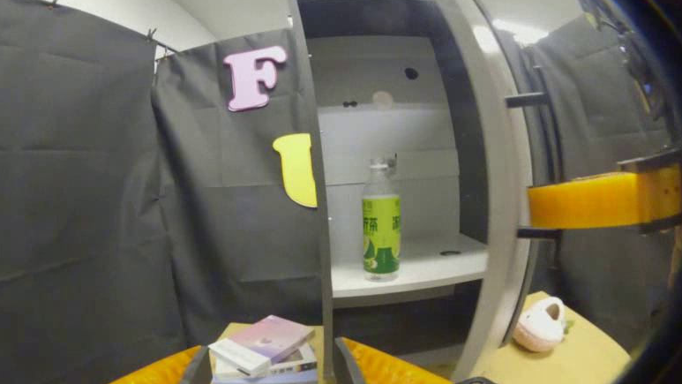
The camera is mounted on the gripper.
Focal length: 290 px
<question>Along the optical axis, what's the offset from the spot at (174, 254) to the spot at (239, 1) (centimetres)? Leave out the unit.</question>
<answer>121.1</answer>
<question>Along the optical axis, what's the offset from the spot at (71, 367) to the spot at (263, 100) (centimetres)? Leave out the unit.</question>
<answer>70.0</answer>
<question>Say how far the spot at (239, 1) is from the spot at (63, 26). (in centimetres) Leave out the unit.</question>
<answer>235.6</answer>
